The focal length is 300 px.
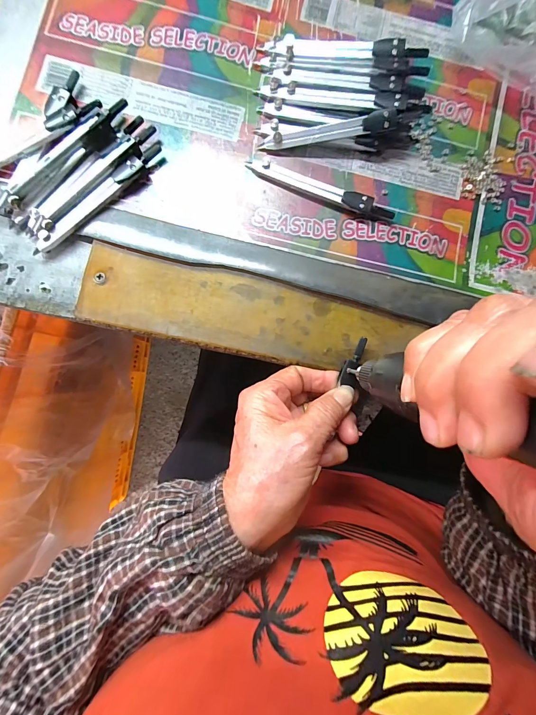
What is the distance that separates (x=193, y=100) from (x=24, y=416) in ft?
1.331

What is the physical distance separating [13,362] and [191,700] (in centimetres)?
35.8

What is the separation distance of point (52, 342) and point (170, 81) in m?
0.335

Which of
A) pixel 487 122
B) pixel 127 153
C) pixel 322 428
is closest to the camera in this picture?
pixel 322 428

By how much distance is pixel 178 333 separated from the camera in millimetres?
218

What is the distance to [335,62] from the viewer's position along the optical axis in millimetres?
227

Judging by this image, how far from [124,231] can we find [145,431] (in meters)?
0.725

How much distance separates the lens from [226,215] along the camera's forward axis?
0.228m

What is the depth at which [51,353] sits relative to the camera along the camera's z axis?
0.413m

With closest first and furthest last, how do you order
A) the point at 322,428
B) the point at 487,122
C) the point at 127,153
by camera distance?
the point at 322,428
the point at 127,153
the point at 487,122

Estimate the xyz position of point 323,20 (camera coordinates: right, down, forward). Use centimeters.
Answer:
(4.4, -27.0, 24.3)

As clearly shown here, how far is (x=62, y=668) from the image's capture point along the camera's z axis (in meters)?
0.168

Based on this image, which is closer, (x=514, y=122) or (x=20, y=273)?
(x=20, y=273)

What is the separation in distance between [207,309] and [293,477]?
0.424ft

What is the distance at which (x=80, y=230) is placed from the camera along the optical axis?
22.0 centimetres

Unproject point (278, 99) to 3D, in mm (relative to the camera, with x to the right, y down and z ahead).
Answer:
(8, -195, 231)

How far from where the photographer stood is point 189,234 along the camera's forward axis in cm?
22.3

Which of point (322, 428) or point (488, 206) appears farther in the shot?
point (488, 206)

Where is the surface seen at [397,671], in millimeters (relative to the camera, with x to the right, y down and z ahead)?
(62, 150, 145)

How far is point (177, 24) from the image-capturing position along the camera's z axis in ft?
0.772

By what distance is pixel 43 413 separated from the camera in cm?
42.4

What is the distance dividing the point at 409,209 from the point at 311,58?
0.135 metres
